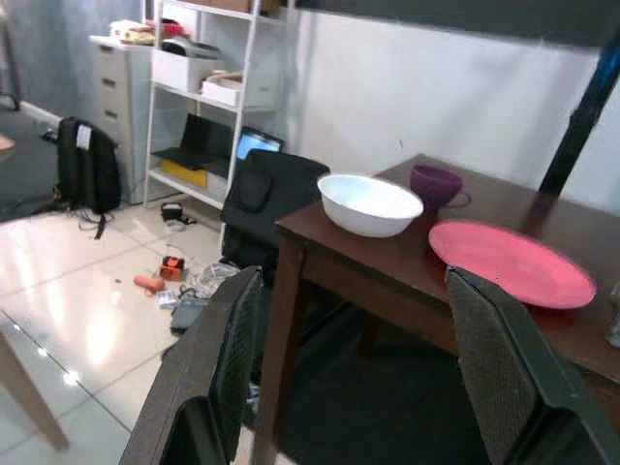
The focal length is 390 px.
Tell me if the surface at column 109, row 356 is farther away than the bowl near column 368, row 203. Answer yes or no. Yes
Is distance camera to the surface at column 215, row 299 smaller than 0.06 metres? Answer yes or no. No
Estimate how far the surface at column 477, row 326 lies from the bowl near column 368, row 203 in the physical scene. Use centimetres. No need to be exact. 53 centimetres
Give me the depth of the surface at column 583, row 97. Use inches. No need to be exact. 36 inches
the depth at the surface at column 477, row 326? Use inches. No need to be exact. 4 inches
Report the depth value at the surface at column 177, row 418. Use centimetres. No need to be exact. 6 centimetres
